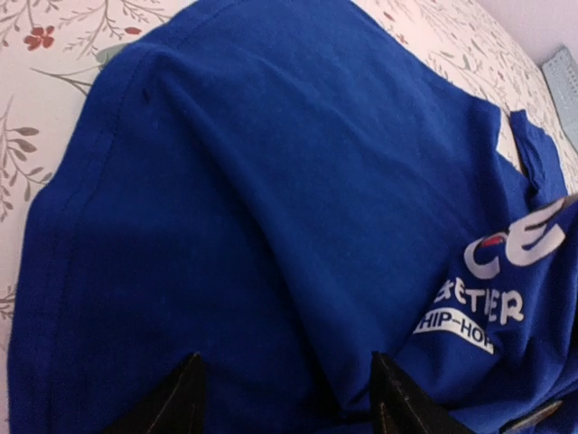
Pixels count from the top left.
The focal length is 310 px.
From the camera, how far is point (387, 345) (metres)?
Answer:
0.126
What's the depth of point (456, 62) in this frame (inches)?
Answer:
9.4
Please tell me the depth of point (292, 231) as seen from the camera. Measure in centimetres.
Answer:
12.0
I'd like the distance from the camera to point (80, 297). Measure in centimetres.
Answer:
8.5
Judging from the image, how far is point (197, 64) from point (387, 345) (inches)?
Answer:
6.1
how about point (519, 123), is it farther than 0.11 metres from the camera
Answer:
Yes
